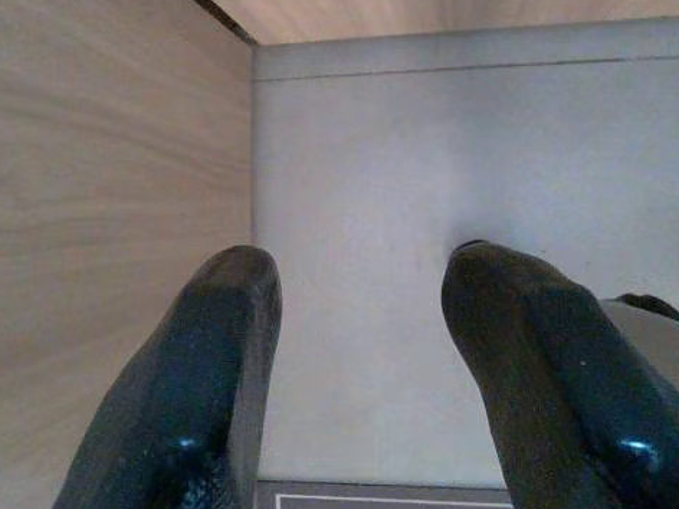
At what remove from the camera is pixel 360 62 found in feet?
2.175

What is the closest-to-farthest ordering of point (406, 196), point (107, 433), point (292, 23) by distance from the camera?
point (107, 433) → point (292, 23) → point (406, 196)

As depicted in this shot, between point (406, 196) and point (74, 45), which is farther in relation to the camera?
point (406, 196)

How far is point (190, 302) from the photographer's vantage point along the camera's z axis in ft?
0.234

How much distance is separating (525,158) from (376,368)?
28.9 centimetres

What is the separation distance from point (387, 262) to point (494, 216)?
12.9 centimetres

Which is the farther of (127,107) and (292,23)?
(292,23)

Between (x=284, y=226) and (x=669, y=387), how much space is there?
637mm

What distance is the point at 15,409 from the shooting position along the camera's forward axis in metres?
0.320

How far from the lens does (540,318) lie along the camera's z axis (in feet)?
0.233

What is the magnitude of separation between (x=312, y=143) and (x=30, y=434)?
1.449 ft

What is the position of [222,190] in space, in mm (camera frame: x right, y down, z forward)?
(-120, -65, 594)

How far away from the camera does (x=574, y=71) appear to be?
0.628 m

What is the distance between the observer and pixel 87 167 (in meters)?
0.374

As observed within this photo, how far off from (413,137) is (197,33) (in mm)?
263

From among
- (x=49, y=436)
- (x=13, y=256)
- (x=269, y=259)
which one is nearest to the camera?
(x=269, y=259)

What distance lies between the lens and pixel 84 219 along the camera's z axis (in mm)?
372

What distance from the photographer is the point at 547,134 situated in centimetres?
63.8

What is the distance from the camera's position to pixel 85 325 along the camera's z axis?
0.377 meters

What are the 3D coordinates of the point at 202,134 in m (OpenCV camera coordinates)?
(-0.129, -0.113, 0.543)

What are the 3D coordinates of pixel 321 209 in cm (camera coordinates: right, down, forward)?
(-2.1, -5.3, 68.3)

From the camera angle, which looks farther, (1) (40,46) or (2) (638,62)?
(2) (638,62)

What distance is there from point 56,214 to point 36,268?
35 mm
